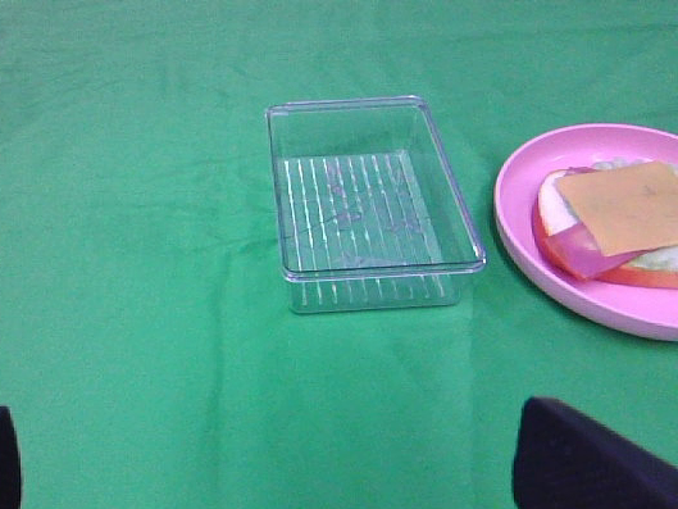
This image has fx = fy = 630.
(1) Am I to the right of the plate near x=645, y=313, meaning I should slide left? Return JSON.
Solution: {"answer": false}
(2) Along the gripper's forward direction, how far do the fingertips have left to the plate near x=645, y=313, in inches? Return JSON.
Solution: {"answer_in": 11.6}
